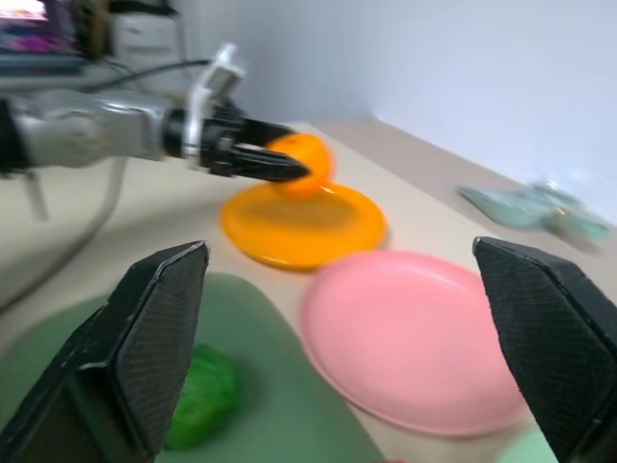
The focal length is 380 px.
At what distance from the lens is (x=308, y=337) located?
0.309 m

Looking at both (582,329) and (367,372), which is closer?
(582,329)

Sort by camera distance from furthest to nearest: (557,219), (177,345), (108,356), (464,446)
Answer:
(557,219) > (464,446) > (177,345) > (108,356)

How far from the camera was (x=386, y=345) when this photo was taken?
0.311 metres

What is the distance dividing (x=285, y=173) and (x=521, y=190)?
431 mm

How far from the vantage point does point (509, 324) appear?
0.084 m

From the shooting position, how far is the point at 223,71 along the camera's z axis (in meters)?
0.346

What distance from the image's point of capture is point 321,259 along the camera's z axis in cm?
40.6

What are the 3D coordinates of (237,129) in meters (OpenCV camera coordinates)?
(-0.064, -0.097, 0.368)

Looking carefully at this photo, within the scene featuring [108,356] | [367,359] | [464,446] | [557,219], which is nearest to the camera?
[108,356]

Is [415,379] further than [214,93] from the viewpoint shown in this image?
No

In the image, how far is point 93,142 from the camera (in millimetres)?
334

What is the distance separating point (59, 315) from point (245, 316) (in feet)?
0.499

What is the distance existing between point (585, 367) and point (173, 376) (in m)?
0.074

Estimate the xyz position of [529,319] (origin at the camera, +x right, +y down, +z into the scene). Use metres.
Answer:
(0.046, 0.018, 0.077)

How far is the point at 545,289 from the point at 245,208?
1.431 feet

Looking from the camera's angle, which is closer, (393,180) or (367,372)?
(367,372)

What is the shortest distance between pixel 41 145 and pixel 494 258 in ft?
1.168

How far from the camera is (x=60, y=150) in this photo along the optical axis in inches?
12.82

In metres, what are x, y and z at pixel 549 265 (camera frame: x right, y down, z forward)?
(0.047, 0.007, 0.073)

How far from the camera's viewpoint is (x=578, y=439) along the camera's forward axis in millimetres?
63

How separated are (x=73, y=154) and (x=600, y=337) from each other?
1.244ft

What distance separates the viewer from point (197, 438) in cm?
21.9
